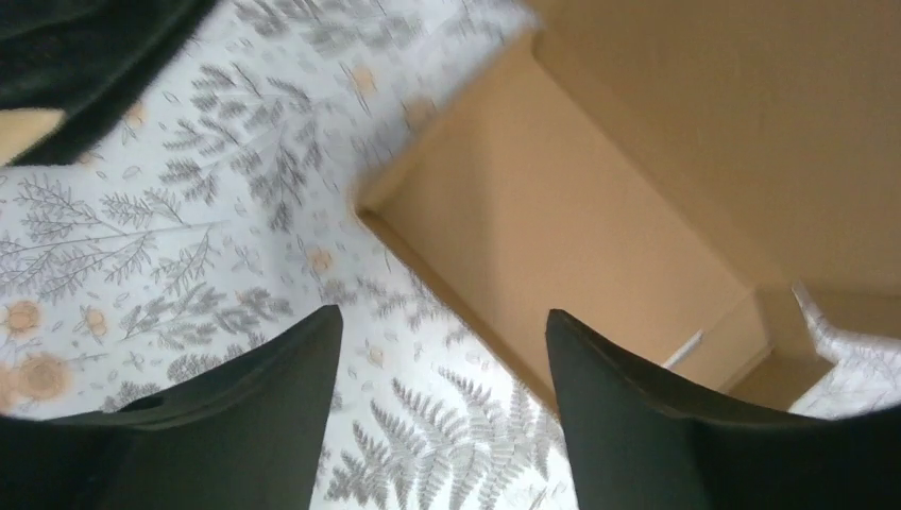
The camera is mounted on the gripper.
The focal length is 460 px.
Input: sideways move needed to align with the box located at (651, 175)?
Output: 11.8 cm to the right
Input: Which way should the end effector shift to line up with the black plush blanket located at (85, 48), left or right?
Output: Left
Input: Quick check: fingertips to the black plush blanket located at (85, 48), along the approach axis, how far?
Output: 15.6 cm
